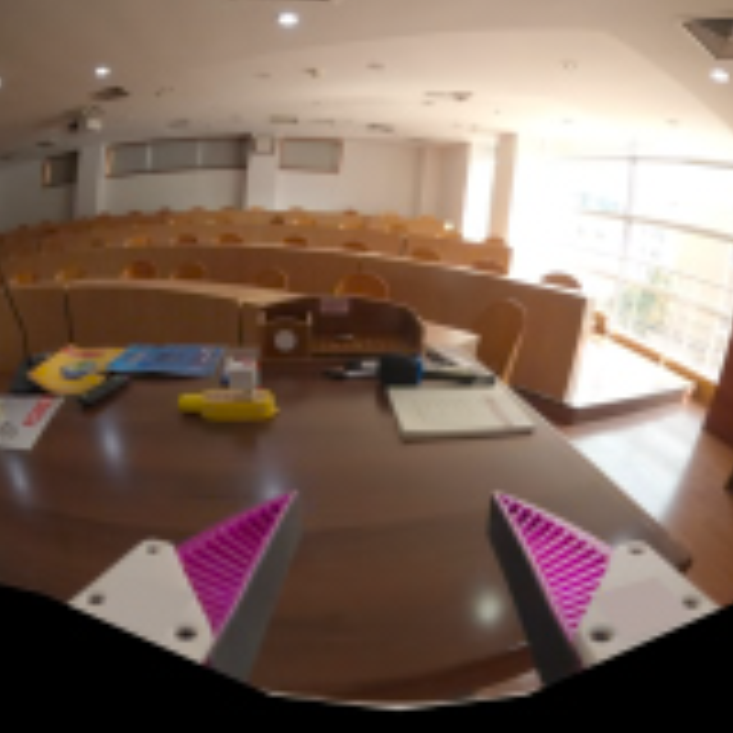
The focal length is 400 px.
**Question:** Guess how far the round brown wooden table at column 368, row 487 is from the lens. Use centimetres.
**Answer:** The round brown wooden table at column 368, row 487 sits about 54.8 cm away.

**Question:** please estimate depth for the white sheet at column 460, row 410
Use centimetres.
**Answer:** Estimated at 76.5 cm.

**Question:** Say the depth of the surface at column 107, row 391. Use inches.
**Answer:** Maybe 27.6 in.

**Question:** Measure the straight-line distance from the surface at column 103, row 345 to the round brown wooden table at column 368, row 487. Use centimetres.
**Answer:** 286.1 cm

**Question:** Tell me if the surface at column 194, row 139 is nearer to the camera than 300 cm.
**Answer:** no

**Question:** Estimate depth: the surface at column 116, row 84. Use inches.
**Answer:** 88.0 in, roughly.

